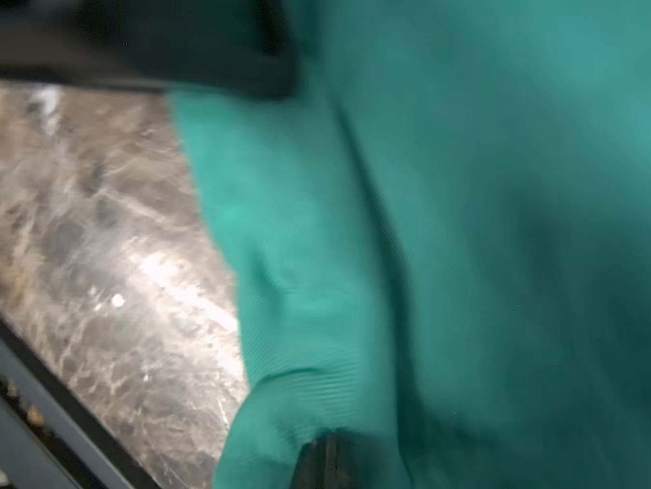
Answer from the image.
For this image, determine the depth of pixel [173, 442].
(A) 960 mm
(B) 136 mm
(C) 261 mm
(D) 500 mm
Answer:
(B)
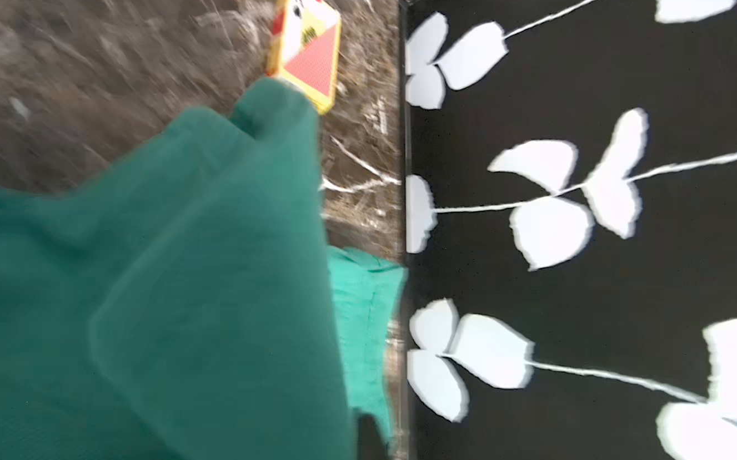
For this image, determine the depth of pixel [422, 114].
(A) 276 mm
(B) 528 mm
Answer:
(B)
